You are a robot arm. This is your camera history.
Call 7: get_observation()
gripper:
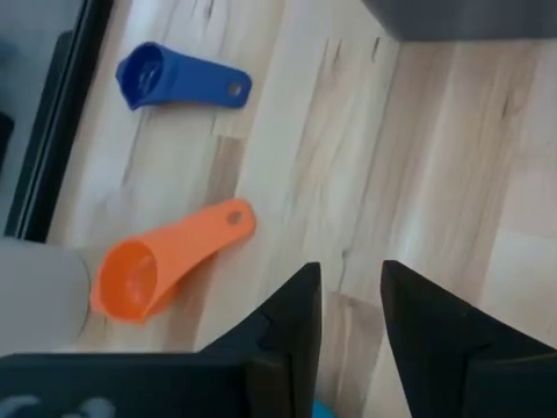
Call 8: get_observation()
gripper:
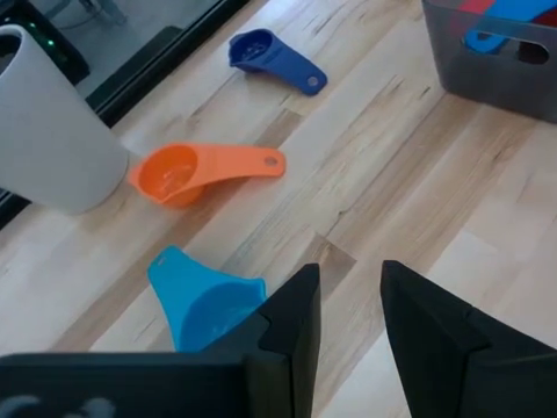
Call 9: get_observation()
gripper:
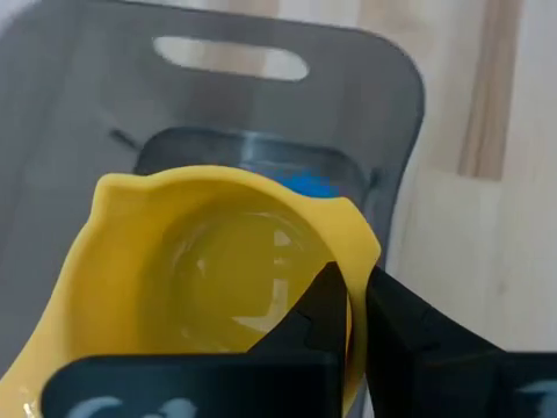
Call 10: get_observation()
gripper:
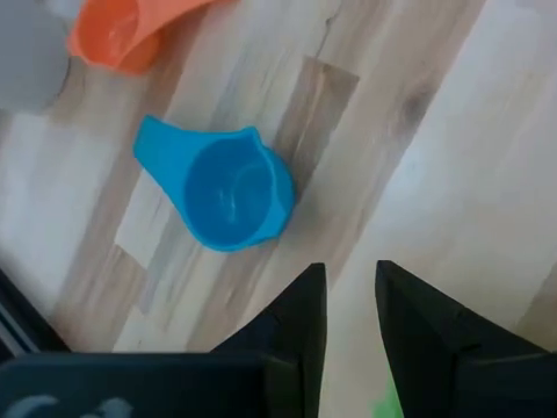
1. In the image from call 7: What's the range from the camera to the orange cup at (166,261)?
26.6 cm
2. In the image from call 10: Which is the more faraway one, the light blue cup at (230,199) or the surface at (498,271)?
the light blue cup at (230,199)
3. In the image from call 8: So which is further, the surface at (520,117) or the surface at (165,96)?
the surface at (165,96)
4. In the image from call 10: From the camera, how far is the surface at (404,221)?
19.4 cm
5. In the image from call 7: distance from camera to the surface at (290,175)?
25.6 cm
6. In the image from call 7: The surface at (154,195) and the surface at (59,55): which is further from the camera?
the surface at (59,55)
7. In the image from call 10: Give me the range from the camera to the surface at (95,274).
32.0 cm
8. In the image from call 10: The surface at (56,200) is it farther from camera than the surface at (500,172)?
yes
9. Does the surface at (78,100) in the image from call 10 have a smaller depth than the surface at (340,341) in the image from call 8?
no
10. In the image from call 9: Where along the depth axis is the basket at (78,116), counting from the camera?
21.2 cm
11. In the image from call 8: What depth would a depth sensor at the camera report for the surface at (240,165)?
32.7 cm
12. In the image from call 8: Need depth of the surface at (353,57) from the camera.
37.2 cm
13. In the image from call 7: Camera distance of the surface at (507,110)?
18.7 cm
